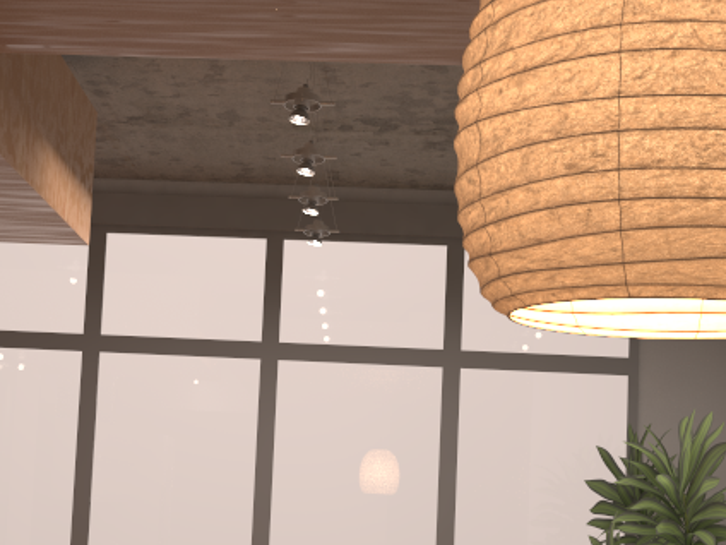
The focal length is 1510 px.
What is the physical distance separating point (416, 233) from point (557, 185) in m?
7.24

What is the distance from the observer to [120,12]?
3.84 m

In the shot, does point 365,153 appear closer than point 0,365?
Yes

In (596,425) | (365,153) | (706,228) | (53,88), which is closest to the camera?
(706,228)

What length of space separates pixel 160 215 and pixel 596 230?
291 inches

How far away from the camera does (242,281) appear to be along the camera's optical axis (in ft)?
28.1

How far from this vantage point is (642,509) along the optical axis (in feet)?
25.6

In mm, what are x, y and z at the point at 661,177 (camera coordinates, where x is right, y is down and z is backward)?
(249, -79, -1306)

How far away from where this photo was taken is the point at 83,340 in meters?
8.51

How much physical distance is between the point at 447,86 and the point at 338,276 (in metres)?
2.21

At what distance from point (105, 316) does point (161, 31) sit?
472 cm

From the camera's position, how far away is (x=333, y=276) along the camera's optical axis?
8.58 metres

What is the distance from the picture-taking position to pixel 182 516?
8.36m

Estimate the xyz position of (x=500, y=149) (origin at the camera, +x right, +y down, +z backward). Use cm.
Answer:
(12, -11, -139)

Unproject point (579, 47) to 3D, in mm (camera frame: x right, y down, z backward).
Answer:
(186, -195, -1348)

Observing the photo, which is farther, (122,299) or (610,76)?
(122,299)

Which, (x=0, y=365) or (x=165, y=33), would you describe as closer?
(x=165, y=33)

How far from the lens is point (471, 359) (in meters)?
8.51

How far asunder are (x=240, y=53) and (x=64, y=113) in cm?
172

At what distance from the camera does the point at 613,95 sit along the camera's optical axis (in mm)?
1322

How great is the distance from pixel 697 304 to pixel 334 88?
16.8 feet

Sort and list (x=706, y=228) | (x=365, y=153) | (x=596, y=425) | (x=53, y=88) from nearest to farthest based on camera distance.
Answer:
(x=706, y=228)
(x=53, y=88)
(x=365, y=153)
(x=596, y=425)

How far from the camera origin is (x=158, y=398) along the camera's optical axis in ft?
27.8
